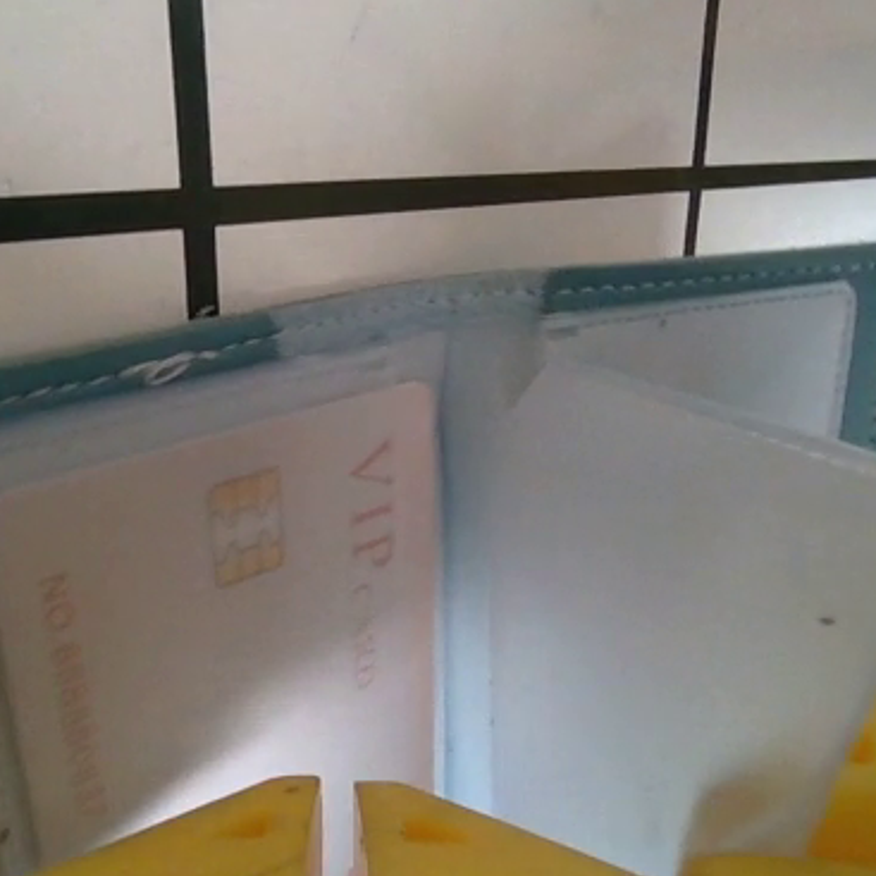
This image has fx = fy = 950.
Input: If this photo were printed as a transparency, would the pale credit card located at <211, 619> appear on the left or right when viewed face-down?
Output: right
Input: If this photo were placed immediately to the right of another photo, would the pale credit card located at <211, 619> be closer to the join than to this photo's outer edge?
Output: yes
